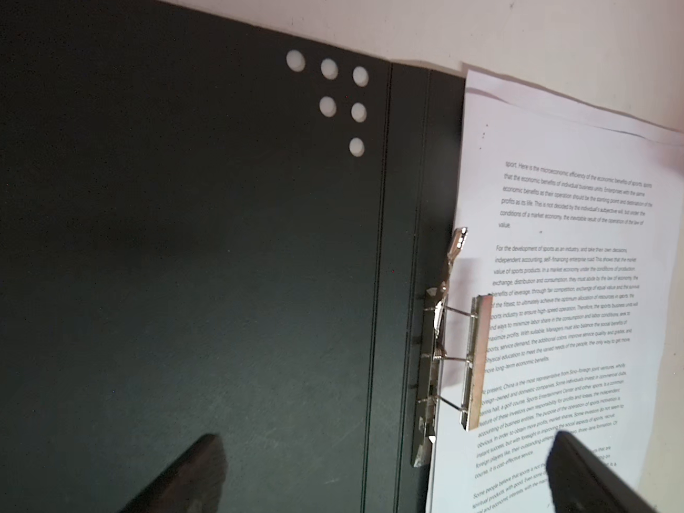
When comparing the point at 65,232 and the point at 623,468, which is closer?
the point at 65,232

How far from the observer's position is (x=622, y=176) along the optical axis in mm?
229

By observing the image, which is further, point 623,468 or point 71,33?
point 623,468

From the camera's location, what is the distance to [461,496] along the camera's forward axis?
0.721 ft

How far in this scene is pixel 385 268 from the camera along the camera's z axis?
0.594ft

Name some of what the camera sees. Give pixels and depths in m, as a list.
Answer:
- metal clip (430, 362): 0.197 m

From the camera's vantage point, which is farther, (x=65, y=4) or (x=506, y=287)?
(x=506, y=287)

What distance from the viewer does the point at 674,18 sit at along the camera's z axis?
226mm

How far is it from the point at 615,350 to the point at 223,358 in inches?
10.99

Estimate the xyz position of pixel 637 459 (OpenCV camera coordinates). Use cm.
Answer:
(26.3, 16.9, 28.6)

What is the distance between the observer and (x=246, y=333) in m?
0.17

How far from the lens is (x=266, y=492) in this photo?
17.8cm

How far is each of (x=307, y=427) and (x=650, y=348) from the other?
287mm

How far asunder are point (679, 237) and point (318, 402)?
1.023 ft

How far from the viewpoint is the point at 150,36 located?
0.14m

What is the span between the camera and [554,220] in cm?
21.3

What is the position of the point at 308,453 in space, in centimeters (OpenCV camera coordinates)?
(-1.6, 9.4, 18.3)

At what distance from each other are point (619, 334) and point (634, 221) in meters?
0.08
